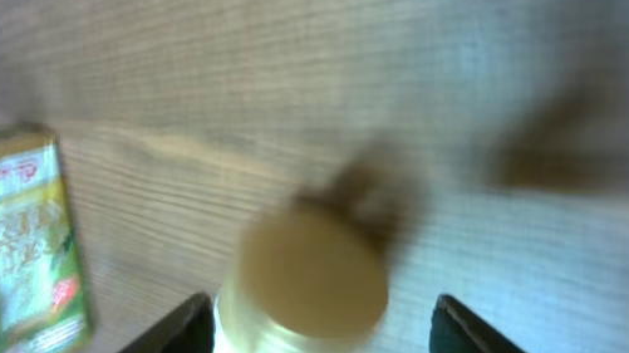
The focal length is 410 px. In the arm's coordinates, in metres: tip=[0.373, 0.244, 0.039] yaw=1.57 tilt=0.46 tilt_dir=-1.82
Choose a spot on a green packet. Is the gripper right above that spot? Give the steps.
Green packet: at (6, 308)
Where the gripper would land: (364, 257)
Error right in the image ≈ -0.187 m
Error up in the image ≈ -0.072 m
Image right, in the arm's axes = (cos(yaw), sin(yaw)) = (cos(1.57), sin(1.57)) = (0.001, 1.000)
Image up, in the arm's axes = (-sin(yaw), cos(yaw)) = (-1.000, 0.001)
Move = error right × image right + error up × image up = -0.187 × (0.001, 1.000) + (-0.072) × (-1.000, 0.001) = (0.072, -0.187) m
Goal = tip + move = (0.373, 0.244) + (0.072, -0.187) = (0.445, 0.057) m
Length of the move = √(0.072² + (-0.187)²) = 0.200 m
Lined up (within 0.02 m)? 0.200 ≥ 0.02, so no
